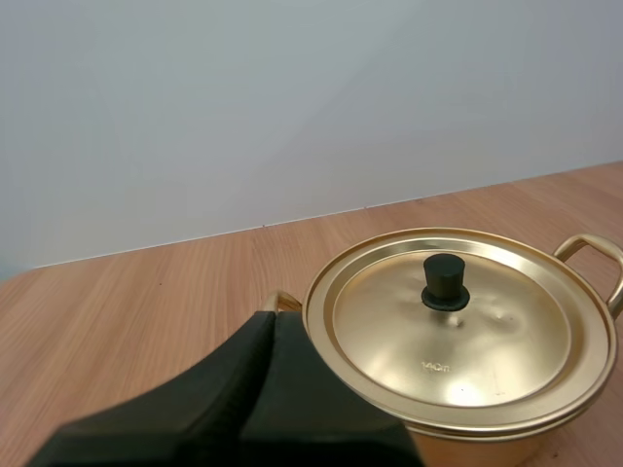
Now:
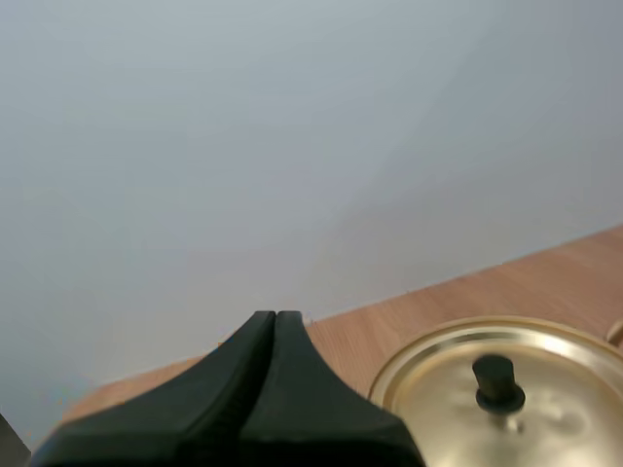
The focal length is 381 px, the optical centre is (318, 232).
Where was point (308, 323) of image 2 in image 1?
[259, 228]
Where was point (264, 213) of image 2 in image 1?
[220, 99]
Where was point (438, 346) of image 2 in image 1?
[389, 250]
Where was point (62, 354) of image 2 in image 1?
out of view
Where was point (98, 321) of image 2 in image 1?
[23, 200]
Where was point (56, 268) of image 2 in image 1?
out of view
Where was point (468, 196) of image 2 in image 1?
[441, 113]
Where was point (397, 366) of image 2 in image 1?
[345, 263]
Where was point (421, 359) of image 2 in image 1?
[371, 259]
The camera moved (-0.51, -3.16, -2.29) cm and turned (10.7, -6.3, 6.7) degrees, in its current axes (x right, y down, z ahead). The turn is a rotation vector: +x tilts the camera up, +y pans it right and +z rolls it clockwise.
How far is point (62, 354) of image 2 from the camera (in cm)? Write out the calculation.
Match in image 1: out of view, so can't triangulate
Depth ≈ 50.4 cm
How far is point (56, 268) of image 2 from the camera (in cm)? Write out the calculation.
Match in image 1: out of view, so can't triangulate
Depth ≈ 46.5 cm
